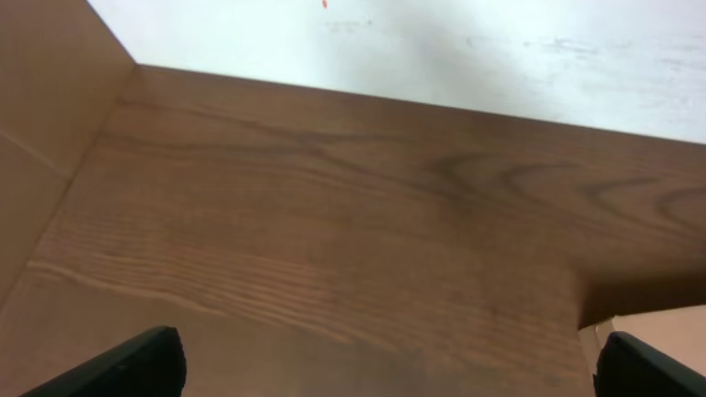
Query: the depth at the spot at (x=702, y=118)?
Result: approx. 54.4 cm
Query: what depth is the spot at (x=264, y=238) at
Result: approx. 60.6 cm
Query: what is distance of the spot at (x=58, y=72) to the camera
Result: approx. 63.0 cm
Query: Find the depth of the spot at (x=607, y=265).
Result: approx. 53.2 cm
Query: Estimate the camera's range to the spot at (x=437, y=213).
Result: approx. 59.0 cm
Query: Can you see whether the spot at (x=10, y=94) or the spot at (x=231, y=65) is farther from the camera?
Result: the spot at (x=231, y=65)
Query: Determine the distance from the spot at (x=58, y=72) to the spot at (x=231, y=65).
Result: approx. 22.6 cm
